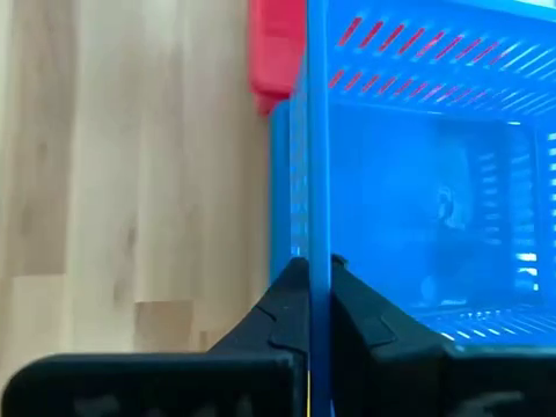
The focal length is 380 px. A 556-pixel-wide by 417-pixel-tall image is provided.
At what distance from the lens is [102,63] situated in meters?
0.26

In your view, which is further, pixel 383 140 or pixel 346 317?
pixel 383 140

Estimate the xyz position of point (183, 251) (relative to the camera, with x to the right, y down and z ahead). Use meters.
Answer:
(-0.066, 0.030, 0.264)

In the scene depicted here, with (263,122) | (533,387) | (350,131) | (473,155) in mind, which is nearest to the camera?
(533,387)

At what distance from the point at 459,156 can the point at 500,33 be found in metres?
0.10

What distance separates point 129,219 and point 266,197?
0.10m

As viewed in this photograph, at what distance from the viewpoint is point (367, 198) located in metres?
0.23

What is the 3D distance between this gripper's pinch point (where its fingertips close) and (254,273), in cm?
17.3

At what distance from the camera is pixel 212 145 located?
0.907 feet

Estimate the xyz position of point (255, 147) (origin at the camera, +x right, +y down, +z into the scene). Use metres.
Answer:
(-0.017, -0.046, 0.285)

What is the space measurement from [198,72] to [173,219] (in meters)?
0.11

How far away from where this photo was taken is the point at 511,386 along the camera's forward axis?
1.40 inches

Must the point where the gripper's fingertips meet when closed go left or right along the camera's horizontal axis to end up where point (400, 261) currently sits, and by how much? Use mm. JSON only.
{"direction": "right", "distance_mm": 66}

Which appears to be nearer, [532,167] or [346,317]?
[346,317]

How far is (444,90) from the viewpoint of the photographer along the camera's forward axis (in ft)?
0.72

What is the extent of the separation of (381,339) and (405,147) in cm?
19.9

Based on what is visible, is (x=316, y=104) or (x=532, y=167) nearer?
(x=316, y=104)

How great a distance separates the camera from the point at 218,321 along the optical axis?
0.874 feet

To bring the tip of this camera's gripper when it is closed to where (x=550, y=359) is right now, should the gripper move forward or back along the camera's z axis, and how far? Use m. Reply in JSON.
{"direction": "back", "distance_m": 0.073}

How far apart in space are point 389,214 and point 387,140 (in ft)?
0.15

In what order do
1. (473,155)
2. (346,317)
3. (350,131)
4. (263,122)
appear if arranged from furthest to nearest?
1. (263,122)
2. (473,155)
3. (350,131)
4. (346,317)

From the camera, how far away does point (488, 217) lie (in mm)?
254

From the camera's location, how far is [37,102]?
0.25m

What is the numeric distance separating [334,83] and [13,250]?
0.725 ft

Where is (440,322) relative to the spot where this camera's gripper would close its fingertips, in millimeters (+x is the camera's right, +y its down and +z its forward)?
(86, 49, 113)

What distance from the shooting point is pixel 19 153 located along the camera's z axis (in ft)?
0.79

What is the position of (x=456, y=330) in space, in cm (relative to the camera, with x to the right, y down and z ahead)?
(10.0, 6.8, 20.9)
